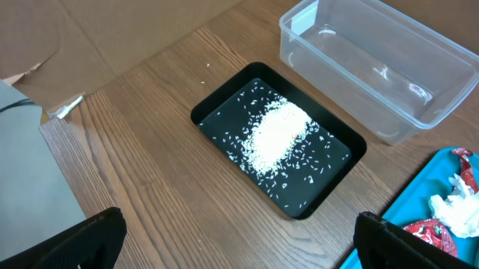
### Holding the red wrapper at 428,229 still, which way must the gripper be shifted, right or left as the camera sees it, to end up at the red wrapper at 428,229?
right

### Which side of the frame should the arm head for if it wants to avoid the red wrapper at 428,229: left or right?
left

